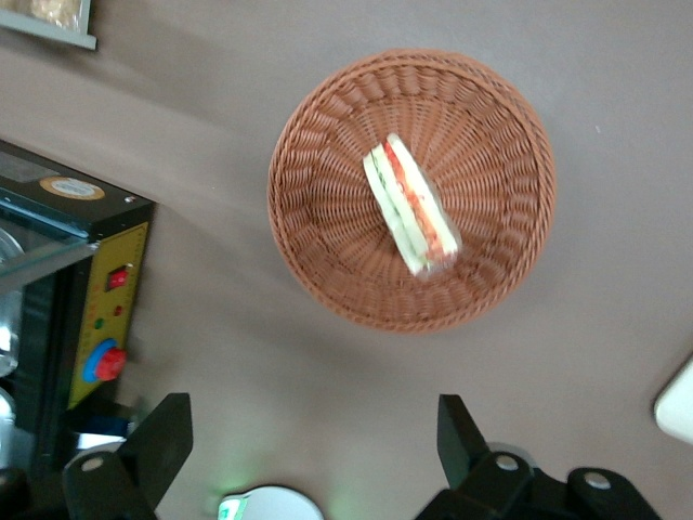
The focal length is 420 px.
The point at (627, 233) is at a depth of 469 millimetres.
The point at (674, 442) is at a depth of 546 millimetres.
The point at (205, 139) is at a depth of 490 millimetres.
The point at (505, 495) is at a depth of 92 millimetres.
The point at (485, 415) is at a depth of 566 millimetres.
